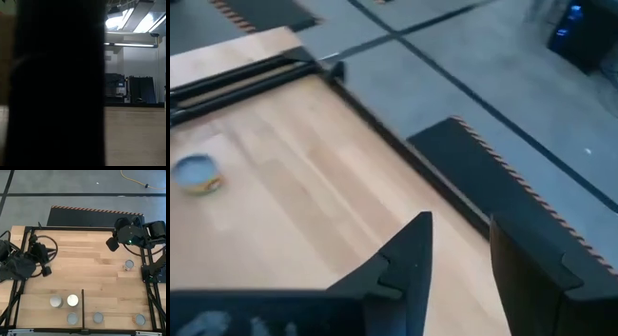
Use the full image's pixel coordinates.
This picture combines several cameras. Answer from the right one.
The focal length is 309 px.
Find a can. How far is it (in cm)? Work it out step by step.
Pixel: (198, 174)
Edge pixels: (187, 157), (206, 194)
Apparent size = √((206 − 187)² + (194 − 157)²) = 42 px
Real size ≈ 7.2 cm
Depth = focal length × real size ÷ apparent size = 309 × 7.2 ÷ 42 = 53.0 cm
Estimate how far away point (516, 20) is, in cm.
288.8
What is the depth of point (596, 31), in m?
2.463
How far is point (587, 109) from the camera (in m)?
2.346
